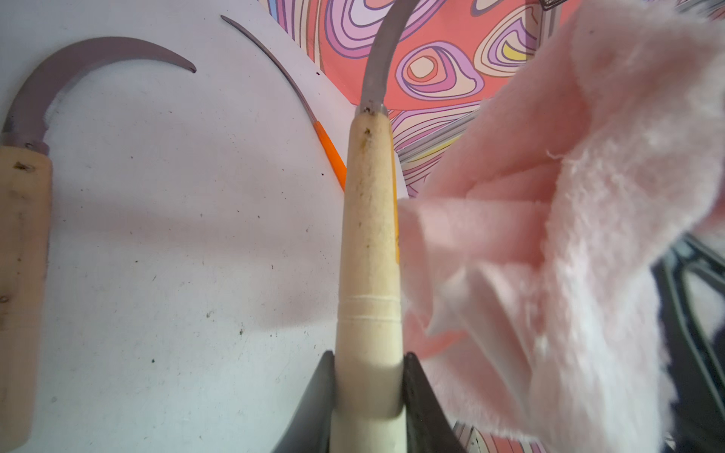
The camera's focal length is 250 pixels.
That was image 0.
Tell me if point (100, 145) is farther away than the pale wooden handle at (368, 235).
Yes
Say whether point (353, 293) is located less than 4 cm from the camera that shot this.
No
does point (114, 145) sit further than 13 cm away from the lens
Yes
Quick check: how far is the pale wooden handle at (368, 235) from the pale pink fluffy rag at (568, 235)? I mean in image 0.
Around 7.1 cm
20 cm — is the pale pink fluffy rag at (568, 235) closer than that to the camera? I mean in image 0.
Yes
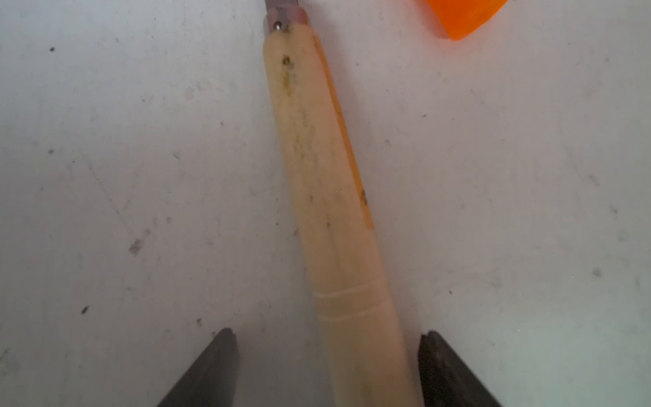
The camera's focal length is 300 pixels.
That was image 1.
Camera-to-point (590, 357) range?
Around 10.3 cm
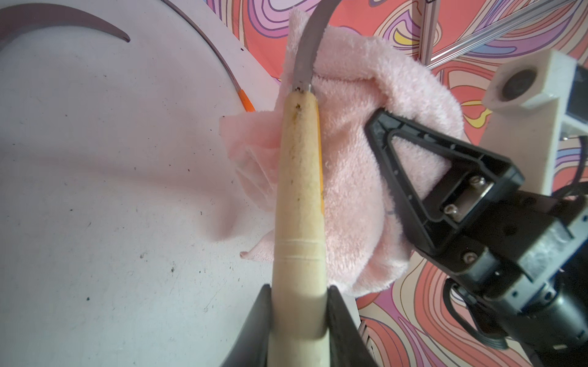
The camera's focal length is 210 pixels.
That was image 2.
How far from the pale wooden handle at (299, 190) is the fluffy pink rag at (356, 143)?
Around 4.9 cm
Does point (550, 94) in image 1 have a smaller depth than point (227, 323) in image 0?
Yes
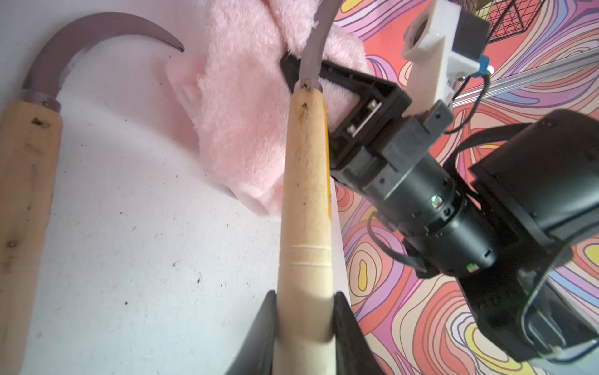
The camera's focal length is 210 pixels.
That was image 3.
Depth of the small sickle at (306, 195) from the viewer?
Around 8.9 cm
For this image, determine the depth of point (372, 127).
Around 13.7 cm
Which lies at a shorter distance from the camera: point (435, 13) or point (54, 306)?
Point (54, 306)
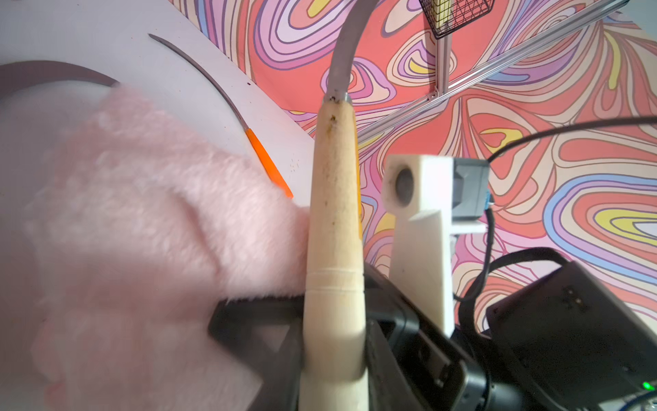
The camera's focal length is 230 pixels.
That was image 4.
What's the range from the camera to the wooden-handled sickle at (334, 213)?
Around 8.8 cm
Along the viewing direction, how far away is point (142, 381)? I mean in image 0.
Around 15.2 cm
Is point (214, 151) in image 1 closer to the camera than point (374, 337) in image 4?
No
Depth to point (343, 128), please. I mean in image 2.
Around 11.7 cm
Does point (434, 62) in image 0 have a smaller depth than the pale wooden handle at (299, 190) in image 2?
No
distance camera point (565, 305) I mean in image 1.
Around 10.4 cm
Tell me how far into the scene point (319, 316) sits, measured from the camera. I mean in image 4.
Around 7.6 cm
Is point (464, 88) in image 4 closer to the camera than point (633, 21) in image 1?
No
